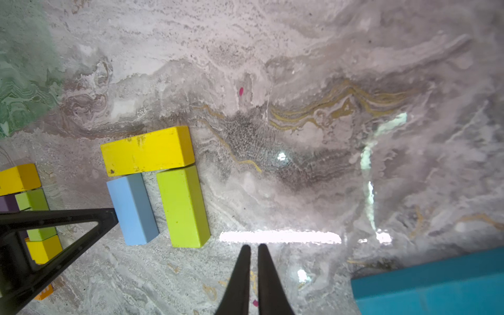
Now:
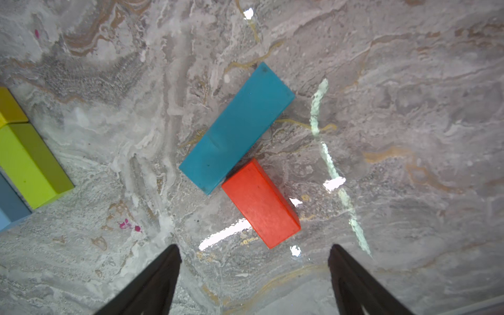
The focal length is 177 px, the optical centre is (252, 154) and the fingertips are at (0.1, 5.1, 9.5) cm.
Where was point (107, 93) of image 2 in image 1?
[290, 174]
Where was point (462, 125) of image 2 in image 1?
out of view
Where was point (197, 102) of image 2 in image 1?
[400, 231]
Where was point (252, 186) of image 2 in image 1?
out of view
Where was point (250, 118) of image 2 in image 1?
out of view
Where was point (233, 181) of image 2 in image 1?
out of view
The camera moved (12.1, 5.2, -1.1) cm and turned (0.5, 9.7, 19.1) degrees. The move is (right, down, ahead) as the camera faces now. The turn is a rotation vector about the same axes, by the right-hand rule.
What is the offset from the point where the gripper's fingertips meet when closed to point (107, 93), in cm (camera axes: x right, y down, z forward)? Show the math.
Match in image 1: (290, 174)
Lens distortion: small
Corrected for the turn = (290, 174) rotated by (-0.5, -9.7, -19.1) degrees = (265, 167)
Parallax in x = 265 - 107 = 158 px
Pixels from centre = 265 - 252 = 13 px
Depth = (focal length · move right - pixels from centre · move ahead) / parallax = (177 · 12.1 - 13 · (-1.1)) / 158 = (2141.7 - (-14.3)) / 158 = 2156 / 158 = 13.6 cm
Right of the camera ≈ -11.2 cm
Down from the camera ≈ -4.4 cm
Offset = (right, down, depth) - fingertips = (-11.2, -4.4, 13.6) - (0.1, 5.1, 9.5) = (-11.3, -9.5, 4.1) cm
Would closing now pinch that exact spot? no
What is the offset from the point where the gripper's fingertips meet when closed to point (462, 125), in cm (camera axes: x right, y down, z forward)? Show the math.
Match in image 1: out of view, so can't triangulate
Estimated depth ≈ 11.9 cm
Right of the camera ≈ 14.2 cm
Down from the camera ≈ -1.8 cm
Offset = (right, down, depth) - fingertips = (14.2, -1.8, 11.9) - (0.1, 5.1, 9.5) = (14.1, -6.9, 2.4) cm
Would closing now pinch that exact spot? no
